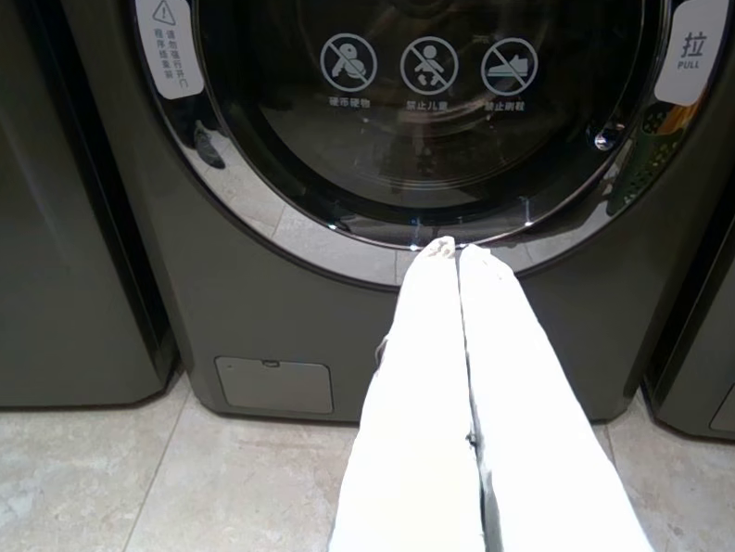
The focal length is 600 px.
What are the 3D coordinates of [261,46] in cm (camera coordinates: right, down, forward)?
(-9.7, -21.1, 57.9)

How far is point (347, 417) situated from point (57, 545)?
42.3cm

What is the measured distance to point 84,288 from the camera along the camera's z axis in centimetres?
81.1

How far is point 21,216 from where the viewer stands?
73.3 centimetres

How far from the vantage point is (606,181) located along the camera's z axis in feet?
2.079

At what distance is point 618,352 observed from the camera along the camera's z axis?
80.5 cm

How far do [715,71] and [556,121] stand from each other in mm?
148

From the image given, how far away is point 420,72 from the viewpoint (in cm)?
58.1

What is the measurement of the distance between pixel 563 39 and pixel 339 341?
449 millimetres

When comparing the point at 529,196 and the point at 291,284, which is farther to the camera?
the point at 291,284

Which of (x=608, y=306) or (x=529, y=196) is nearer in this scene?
(x=529, y=196)

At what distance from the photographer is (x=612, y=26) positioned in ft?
1.786

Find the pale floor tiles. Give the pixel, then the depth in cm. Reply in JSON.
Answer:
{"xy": [39, 512], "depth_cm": 85.4}

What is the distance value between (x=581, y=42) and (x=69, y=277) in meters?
0.657

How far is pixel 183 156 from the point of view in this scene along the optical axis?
2.112 ft

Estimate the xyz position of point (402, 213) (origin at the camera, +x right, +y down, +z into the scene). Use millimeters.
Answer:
(40, -68, 681)

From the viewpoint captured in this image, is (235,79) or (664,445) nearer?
(235,79)

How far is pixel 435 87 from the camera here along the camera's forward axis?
0.589 m
